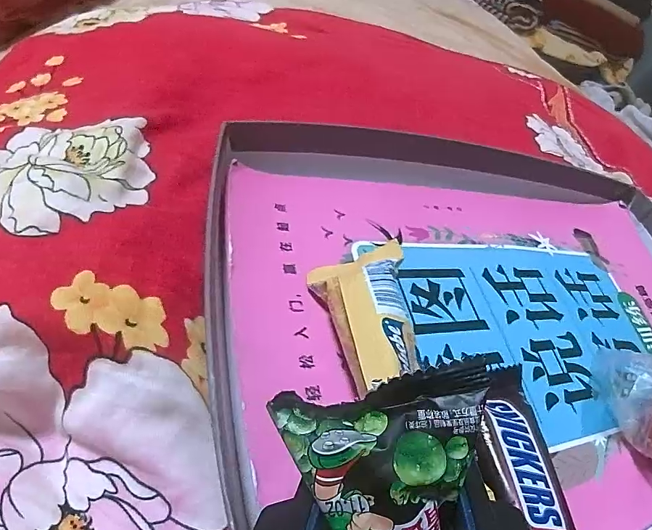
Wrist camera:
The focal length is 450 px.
If I'm looking through this camera, how far away is pixel column 226, row 383? Give it in centimetres. Return JSON.
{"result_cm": 13.9}
How much distance separates the camera from pixel column 287, row 524? Give it in centimetres. Return JSON.
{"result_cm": 8.1}
From the camera's point of view, is pixel column 615, row 266 or pixel column 67, row 473 farther away? Return JSON.
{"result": "pixel column 615, row 266"}
Can you tell me which is farther away, pixel column 283, row 216 or pixel column 415, row 356? Return JSON.
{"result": "pixel column 283, row 216"}
Using depth, how far is pixel column 615, row 266 from pixel column 287, row 524? Give it in centimetres. Return JSON.
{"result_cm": 26.4}
Find the depth of pixel column 494, row 314. Give it in centimetres. Return JSON.
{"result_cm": 19.5}
